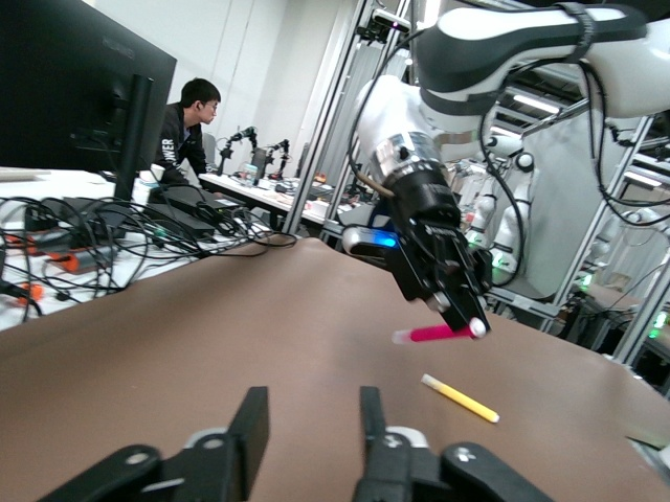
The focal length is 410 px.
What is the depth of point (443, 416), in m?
0.566
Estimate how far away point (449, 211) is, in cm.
41.9
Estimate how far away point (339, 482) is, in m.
0.381
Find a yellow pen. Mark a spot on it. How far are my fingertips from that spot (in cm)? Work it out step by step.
Where the fingertips would meet: at (312, 408), depth ≈ 16.4 cm
Yellow pen: at (468, 403), depth ≈ 60.6 cm
Ahead = object depth - fingertip depth = 60.6 - 16.4 = 44.2 cm
Right of the fingertips ≈ 20.6 cm
Down from the fingertips ≈ 15.9 cm
Straight-line distance = sqrt(ahead^2 + right^2 + down^2) = sqrt(44.2^2 + 20.6^2 + 15.9^2) = 51.3 cm
